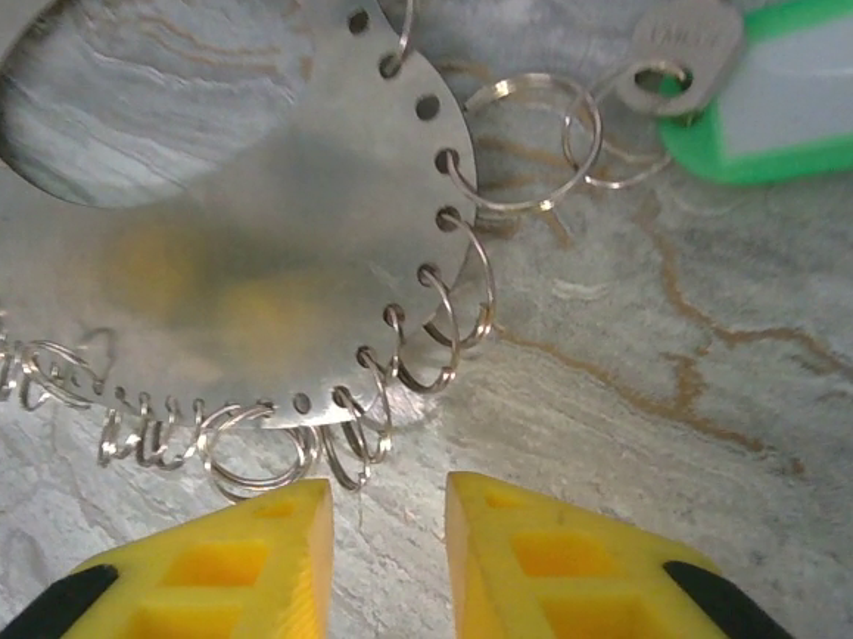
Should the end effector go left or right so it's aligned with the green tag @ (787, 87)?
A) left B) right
B)
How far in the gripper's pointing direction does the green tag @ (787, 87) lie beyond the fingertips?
7 mm
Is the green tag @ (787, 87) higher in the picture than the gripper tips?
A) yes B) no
A)
